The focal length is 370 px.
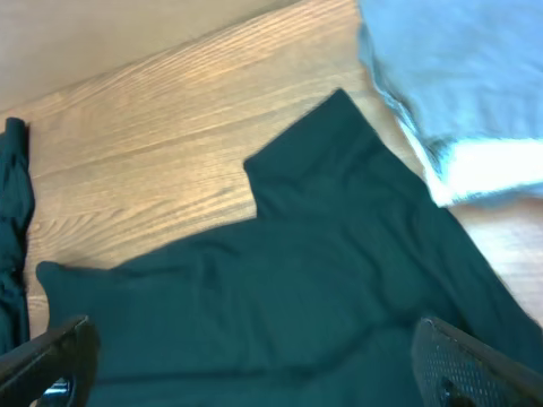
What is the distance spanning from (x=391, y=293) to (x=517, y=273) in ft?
0.380

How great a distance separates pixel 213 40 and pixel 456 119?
0.398 m

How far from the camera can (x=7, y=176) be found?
0.637 metres

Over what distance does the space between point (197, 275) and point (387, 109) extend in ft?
1.024

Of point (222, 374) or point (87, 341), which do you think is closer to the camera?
point (87, 341)

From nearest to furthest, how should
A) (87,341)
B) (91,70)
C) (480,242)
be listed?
1. (87,341)
2. (480,242)
3. (91,70)

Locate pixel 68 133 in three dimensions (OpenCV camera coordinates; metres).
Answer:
(-0.361, -0.124, 0.632)

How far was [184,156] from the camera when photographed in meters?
0.528

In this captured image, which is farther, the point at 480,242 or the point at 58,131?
the point at 58,131

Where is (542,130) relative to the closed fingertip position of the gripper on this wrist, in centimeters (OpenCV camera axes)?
(21.2, -9.0, 19.4)

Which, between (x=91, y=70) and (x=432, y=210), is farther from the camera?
(x=91, y=70)

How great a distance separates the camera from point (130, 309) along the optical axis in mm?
503

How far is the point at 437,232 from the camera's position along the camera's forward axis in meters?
0.387

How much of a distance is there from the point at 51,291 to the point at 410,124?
56.3 centimetres

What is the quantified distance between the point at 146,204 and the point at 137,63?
249 millimetres

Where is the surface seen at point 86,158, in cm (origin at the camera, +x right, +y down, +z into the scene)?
(-31.2, -7.5, 60.2)

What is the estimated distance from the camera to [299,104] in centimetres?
47.9

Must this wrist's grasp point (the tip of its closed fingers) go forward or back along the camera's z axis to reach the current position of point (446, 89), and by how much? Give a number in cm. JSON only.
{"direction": "forward", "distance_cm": 20.2}

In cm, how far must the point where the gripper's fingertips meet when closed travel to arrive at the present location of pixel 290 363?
34.7

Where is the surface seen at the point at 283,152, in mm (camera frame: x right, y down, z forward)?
(15, -66, 470)

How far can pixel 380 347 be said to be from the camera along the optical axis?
38.0 centimetres

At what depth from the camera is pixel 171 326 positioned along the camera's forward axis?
18.68 inches

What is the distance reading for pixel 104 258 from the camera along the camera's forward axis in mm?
543

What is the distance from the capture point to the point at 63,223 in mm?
591

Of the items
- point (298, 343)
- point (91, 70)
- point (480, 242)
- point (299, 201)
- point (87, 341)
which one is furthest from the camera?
point (91, 70)

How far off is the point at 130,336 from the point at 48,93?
1.608ft

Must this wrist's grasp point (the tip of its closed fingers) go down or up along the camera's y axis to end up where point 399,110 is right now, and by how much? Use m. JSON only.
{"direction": "up", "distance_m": 0.115}
